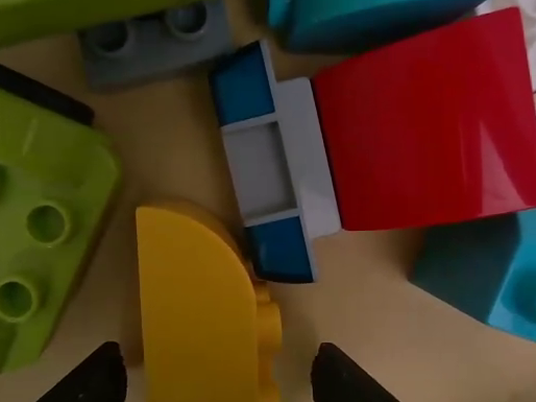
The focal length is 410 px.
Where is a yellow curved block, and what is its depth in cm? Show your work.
Location: (198, 329)
Edge pixels: (142, 336), (282, 329)
Size in the image = sqrt((282 - 142)^2 + (336 - 329)^2) = 140 px
Actual size ≈ 2.4 cm
Distance = focal length * actual size / size in the image = 410 * 2.4 / 140 = 7.0 cm
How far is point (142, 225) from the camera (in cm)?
6.5
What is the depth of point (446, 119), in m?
0.069
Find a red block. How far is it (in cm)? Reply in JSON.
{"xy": [431, 120], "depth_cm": 6.9}
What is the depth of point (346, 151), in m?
0.078
